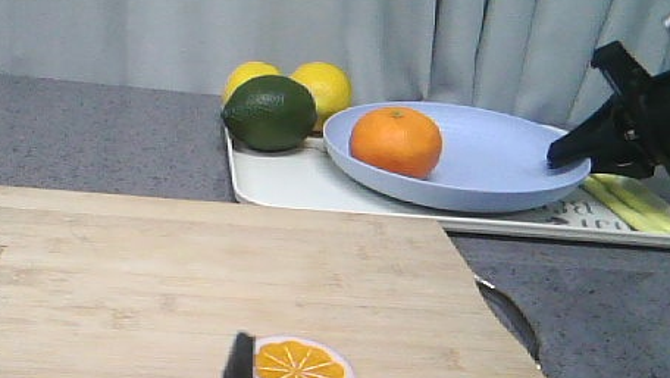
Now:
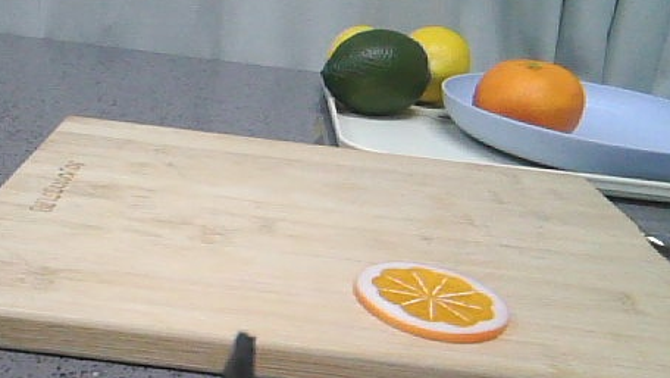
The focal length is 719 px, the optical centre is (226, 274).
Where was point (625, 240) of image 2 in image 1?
[460, 290]
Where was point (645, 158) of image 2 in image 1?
[488, 201]
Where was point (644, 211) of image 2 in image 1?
[489, 244]
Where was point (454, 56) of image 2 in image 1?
[336, 92]
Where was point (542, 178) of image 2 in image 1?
[403, 226]
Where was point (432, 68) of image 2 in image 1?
[317, 106]
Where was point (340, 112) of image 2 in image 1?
[238, 152]
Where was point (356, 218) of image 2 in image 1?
[243, 287]
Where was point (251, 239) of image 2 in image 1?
[155, 319]
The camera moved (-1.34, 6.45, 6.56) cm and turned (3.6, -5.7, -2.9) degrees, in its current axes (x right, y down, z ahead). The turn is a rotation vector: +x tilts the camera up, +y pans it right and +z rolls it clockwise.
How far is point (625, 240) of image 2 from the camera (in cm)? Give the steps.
Match in image 1: (460, 290)
Lens distortion: small
With the camera's turn undone = (460, 290) rotated by (-3.6, 5.7, 2.9) degrees = (541, 351)
Shift in y = 351 − 240 = 111 px
Pixels from centre = 351 − 274 = 77 px
Depth = (focal length × move down − pixels from centre × move ahead) / shift = (719 × 6.45 − 77 × 6.56) / 111 = (4637.55 − 505.12) / 111 = 4132.43 / 111 = 37.2 cm
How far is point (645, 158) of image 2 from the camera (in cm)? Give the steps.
Match in image 1: (488, 201)
Lens distortion: small
With the camera's turn undone = (488, 201) rotated by (-3.6, 5.7, 2.9) degrees = (574, 260)
Shift in y = 260 − 158 = 102 px
Pixels from centre = 260 − 274 = -14 px
Depth = (focal length × move down − pixels from centre × move ahead) / shift = (719 × 6.45 − (-14) × 6.56) / 102 = (4637.55 − (-91.84)) / 102 = 4729.39 / 102 = 46.4 cm
